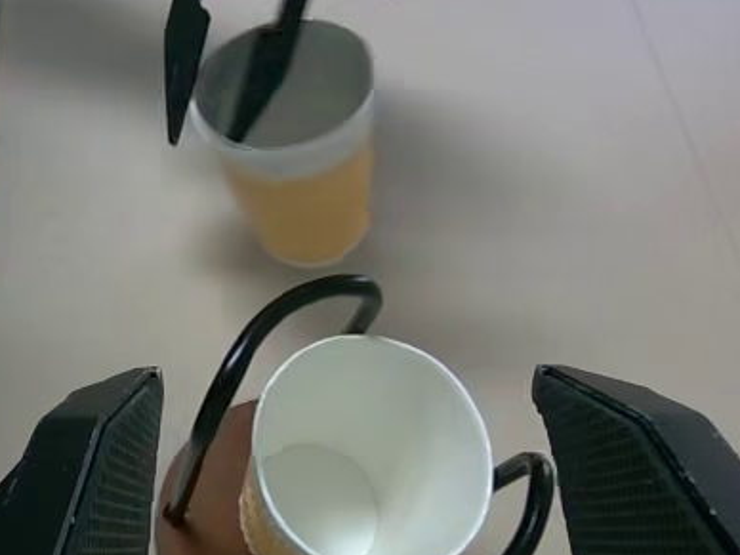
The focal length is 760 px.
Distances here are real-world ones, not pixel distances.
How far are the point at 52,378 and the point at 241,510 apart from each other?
94 millimetres

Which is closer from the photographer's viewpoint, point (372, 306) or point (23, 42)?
point (372, 306)

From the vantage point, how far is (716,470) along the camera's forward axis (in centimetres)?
7.6

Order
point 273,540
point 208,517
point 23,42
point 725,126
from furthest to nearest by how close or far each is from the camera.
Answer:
point 725,126, point 23,42, point 208,517, point 273,540

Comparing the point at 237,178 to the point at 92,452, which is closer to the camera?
the point at 92,452

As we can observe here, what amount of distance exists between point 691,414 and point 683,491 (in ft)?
0.05

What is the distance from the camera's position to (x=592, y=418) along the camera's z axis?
90 millimetres

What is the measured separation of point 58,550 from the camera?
60mm

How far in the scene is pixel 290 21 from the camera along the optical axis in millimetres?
282

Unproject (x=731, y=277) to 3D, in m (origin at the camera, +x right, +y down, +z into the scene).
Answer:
(0.190, 0.001, 0.425)

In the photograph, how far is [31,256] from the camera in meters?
0.31

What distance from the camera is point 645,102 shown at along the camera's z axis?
0.48 metres

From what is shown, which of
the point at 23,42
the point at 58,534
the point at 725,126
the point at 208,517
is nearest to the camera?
the point at 58,534

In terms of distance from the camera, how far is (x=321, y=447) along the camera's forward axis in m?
0.31

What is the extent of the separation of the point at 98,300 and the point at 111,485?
259 millimetres

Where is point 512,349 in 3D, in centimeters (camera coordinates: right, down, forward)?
(6.5, 3.4, 36.1)

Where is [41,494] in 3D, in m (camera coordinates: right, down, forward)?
(-0.030, 0.020, 0.065)

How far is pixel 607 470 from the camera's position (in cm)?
8.6

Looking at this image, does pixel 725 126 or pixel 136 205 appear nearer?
pixel 136 205

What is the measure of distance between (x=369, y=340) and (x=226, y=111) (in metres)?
0.12

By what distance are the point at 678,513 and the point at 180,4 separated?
0.26m

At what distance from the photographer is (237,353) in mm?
194

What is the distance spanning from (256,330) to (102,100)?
22.2 cm
